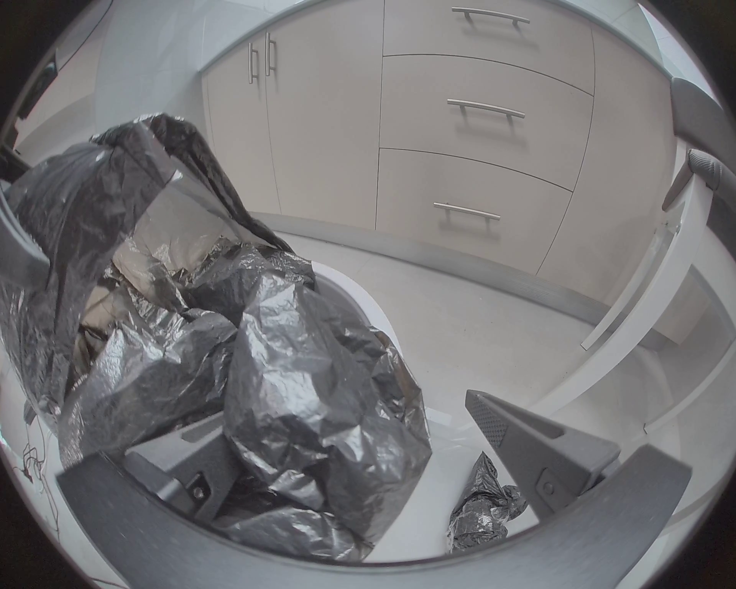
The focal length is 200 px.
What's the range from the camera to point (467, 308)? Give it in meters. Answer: 0.490m
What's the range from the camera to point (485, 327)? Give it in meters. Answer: 0.442m
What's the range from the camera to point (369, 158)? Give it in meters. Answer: 0.435m
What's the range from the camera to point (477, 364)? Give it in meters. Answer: 0.367m
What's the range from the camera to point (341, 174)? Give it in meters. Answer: 0.488m
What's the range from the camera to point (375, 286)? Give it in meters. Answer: 0.546m
